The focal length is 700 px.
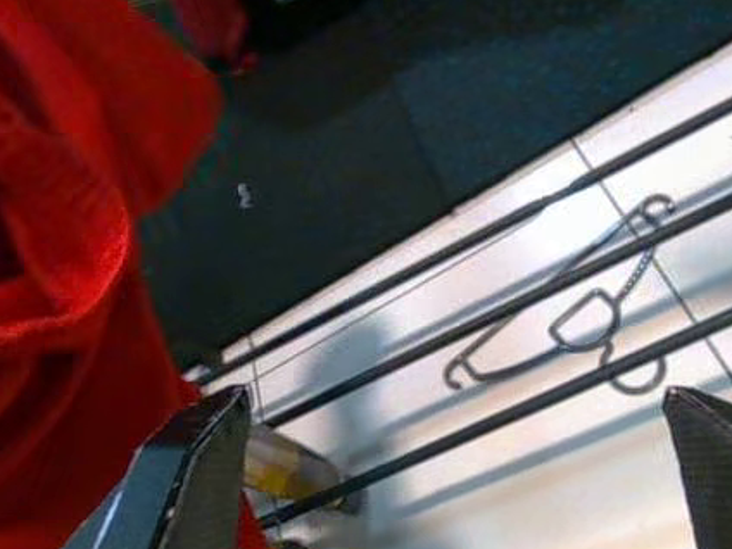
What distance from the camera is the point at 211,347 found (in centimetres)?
107.6

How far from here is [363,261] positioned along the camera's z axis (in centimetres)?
101.4

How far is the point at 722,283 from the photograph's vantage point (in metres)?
0.73

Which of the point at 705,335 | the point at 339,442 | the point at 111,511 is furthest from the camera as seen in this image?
the point at 339,442

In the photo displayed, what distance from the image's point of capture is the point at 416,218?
1.00m

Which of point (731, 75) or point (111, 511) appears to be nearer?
point (111, 511)

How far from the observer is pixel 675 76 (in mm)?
921

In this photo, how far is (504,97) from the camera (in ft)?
3.46

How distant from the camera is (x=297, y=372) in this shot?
3.106 feet

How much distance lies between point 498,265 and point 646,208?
191mm

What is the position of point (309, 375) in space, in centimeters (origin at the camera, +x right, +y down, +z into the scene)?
(-7.4, 13.6, 93.2)

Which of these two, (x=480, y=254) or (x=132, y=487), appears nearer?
(x=132, y=487)

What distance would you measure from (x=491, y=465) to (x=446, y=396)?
10.4 centimetres

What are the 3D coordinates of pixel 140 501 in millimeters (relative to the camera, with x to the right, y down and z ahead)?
(-25, 26, 79)

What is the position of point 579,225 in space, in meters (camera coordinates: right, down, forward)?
(0.267, -0.061, 0.856)

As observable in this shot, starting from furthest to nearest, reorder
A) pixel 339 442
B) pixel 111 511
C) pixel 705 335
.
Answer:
pixel 339 442 → pixel 705 335 → pixel 111 511

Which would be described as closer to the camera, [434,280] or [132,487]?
[132,487]

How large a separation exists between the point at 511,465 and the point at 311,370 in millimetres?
316

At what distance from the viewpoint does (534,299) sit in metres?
0.77

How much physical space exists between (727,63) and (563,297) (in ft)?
1.29

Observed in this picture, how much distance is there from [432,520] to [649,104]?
607 mm

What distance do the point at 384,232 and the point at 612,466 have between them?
481 millimetres

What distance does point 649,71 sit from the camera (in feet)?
3.11
